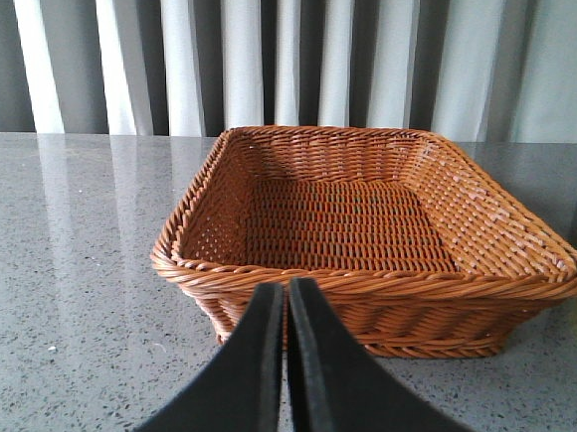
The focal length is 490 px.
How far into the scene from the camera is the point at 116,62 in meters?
0.729

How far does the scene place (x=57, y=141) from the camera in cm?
73.1

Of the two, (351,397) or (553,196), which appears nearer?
(351,397)

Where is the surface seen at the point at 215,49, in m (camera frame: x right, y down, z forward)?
(-0.116, -0.266, 0.766)

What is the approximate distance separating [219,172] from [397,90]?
0.421 m

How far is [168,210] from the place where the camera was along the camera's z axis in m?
0.500

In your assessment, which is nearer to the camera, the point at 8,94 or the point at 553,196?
the point at 553,196

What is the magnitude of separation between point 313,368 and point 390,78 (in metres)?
0.725

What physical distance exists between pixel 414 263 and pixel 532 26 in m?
0.527

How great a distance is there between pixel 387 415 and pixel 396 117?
0.741 m

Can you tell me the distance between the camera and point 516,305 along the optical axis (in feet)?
0.831

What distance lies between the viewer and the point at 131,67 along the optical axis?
0.737 metres

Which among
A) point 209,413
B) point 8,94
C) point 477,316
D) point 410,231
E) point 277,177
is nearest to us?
point 209,413

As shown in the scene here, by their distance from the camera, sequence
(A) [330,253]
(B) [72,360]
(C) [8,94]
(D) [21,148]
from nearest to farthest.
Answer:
1. (B) [72,360]
2. (A) [330,253]
3. (D) [21,148]
4. (C) [8,94]

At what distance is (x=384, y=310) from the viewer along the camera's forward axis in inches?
10.53

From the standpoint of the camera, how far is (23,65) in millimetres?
764

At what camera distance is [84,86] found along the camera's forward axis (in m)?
0.767

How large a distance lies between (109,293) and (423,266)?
0.765 ft

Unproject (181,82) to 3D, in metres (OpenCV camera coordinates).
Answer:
(-0.166, -0.207, 0.751)

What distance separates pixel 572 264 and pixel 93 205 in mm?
435

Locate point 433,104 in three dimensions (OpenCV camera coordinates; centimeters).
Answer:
(23.4, -18.0, 78.1)

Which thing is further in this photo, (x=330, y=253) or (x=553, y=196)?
(x=553, y=196)

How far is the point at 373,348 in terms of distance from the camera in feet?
0.959
